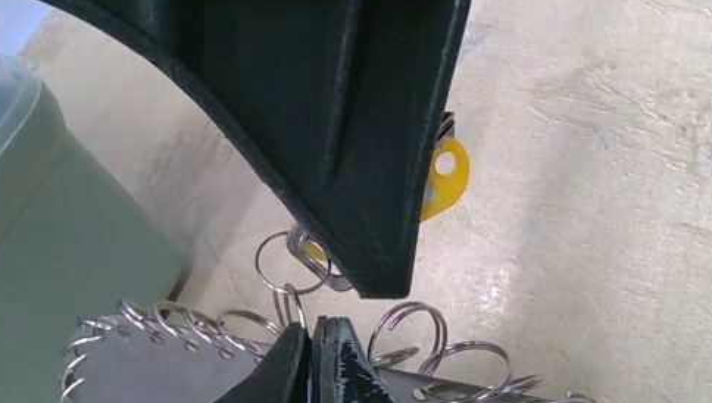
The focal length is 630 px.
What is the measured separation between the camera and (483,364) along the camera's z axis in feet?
0.67

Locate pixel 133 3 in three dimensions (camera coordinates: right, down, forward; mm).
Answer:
(-42, -37, 121)

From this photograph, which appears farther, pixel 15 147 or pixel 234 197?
pixel 234 197

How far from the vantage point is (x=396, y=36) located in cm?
13.9

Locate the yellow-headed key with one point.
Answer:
(445,174)

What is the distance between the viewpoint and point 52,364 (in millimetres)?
234

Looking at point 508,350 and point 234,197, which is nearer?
point 508,350

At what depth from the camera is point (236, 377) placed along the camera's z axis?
0.17 metres

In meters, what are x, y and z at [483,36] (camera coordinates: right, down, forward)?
(0.060, -0.077, 0.300)

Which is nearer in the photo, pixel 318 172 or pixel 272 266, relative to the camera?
pixel 318 172

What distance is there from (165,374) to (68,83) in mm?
384

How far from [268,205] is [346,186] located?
0.16m

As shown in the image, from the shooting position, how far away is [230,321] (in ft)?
0.87

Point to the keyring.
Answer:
(164,383)

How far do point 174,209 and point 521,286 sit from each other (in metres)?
0.19

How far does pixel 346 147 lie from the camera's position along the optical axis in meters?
0.14

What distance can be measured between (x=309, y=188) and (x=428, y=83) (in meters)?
0.04

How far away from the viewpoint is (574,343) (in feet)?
0.64

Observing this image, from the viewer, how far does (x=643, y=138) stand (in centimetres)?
22.8
